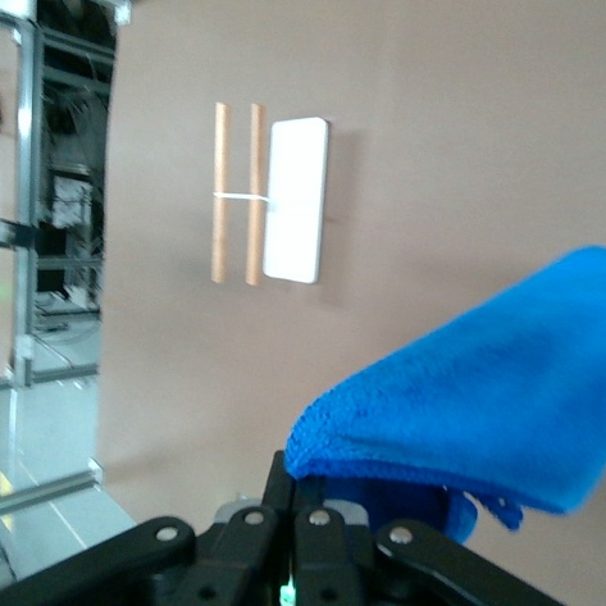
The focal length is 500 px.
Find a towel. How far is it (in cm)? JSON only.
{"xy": [504, 408], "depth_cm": 16.7}
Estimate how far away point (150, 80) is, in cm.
101.7
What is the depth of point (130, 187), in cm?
109.9
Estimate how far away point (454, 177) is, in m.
0.595
